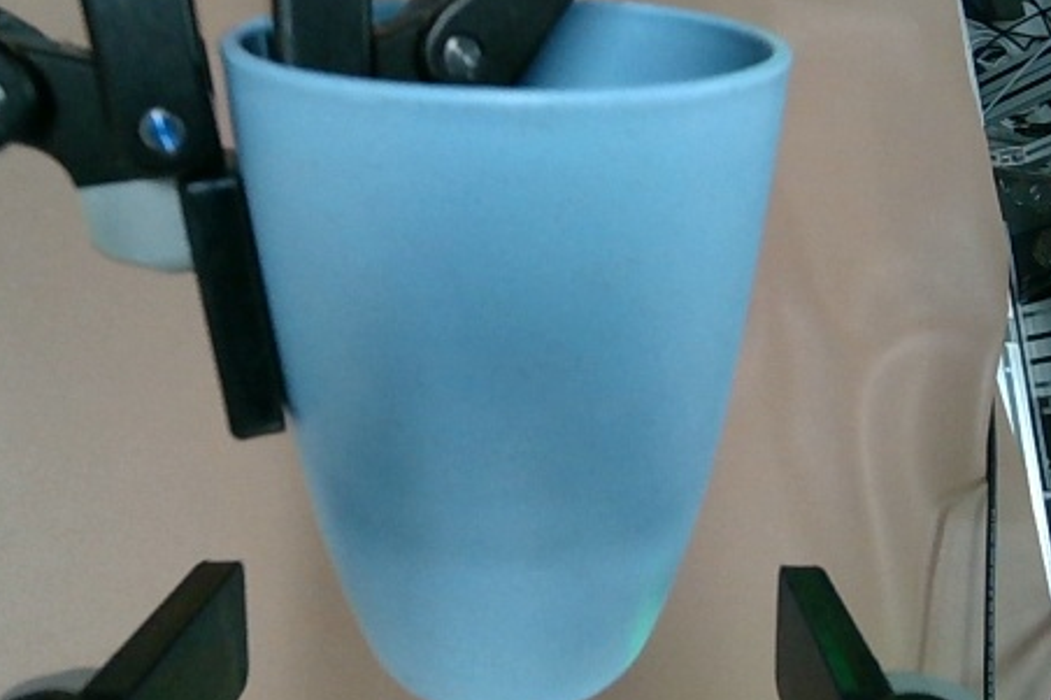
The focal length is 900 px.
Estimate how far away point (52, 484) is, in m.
0.429
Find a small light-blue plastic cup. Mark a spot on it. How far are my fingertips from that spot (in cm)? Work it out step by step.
Where the fingertips would meet: at (515, 581), depth ≈ 16.4 cm
Small light-blue plastic cup: at (510, 270), depth ≈ 10.9 cm
Ahead = object depth - fingertip depth = 10.9 - 16.4 = -5.5 cm
Right of the fingertips ≈ 0.3 cm
Down from the fingertips ≈ -5.9 cm
Straight-line distance = √(ahead² + right² + down²) = √((-5.5)² + 0.3² + (-5.9)²) = 8.1 cm
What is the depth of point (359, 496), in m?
0.131
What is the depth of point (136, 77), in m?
0.113
